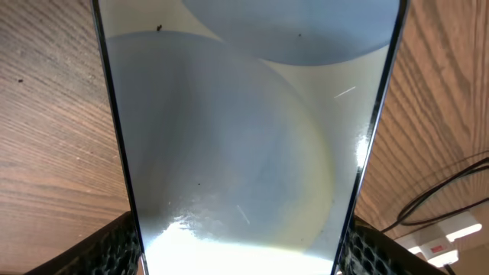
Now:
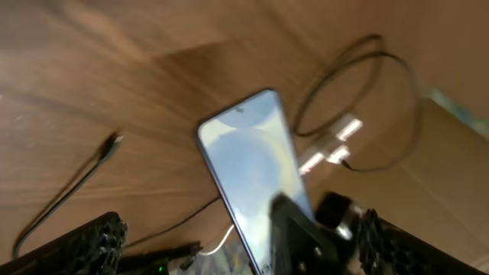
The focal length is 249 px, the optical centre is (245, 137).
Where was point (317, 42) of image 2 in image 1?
[467, 138]
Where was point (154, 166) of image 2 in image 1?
hidden
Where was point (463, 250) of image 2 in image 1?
out of view
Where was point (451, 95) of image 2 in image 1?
out of view
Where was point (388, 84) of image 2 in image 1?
out of view
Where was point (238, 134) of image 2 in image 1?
hidden
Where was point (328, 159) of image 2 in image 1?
[429, 259]
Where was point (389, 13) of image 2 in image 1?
out of view
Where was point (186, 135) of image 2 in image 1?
hidden
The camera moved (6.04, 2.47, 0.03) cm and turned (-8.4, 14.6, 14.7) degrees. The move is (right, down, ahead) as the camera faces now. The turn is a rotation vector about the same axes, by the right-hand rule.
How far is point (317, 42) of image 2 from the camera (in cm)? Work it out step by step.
Same point in image 1: (467, 138)
Lens distortion: small
Corrected for the turn = (467, 138) rotated by (8.4, -14.6, -14.7) degrees = (367, 63)
Disparity in x = 367 - 317 = 50 px
Pixels from centre = 367 - 245 = 122 px
Depth = (focal length * move right - pixels from centre * move ahead) / disparity = (249 * 6.04 - 122 * 0.03) / 50 = (1503.96 - 3.66) / 50 = 1500.3 / 50 = 30.0 cm
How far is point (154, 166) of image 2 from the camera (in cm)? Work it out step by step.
Same point in image 1: hidden, so can't triangulate
Depth: about 30.3 cm
